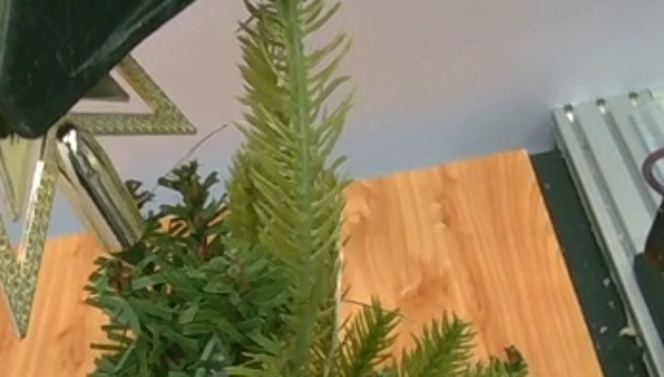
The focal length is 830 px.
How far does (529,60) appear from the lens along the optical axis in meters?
0.811

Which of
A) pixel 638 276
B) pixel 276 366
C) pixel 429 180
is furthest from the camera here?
pixel 429 180

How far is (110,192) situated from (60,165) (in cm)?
1.2

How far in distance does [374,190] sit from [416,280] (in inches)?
5.12

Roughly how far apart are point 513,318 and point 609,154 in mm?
210

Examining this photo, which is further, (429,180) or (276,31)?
(429,180)

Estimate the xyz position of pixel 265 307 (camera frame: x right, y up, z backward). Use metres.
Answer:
(-0.013, -0.023, -0.160)

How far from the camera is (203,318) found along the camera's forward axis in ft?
0.518

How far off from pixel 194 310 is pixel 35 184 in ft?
0.129

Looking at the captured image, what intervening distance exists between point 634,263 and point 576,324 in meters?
0.074

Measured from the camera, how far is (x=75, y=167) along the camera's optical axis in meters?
0.145

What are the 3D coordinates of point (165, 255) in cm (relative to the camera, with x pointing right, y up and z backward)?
(-3.4, -1.4, -16.4)

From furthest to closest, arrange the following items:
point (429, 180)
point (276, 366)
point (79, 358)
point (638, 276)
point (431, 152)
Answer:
point (431, 152) → point (429, 180) → point (79, 358) → point (638, 276) → point (276, 366)

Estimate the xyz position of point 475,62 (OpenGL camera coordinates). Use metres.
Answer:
(0.130, 0.114, -0.808)

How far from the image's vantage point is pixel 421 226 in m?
0.753

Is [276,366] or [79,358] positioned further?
[79,358]

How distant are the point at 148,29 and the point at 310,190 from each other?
4.4cm

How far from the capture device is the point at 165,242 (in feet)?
0.541

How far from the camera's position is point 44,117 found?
131mm

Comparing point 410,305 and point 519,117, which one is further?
point 519,117

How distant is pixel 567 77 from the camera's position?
2.710 feet

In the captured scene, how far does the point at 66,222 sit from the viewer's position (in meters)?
0.865

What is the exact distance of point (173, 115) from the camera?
0.560ft
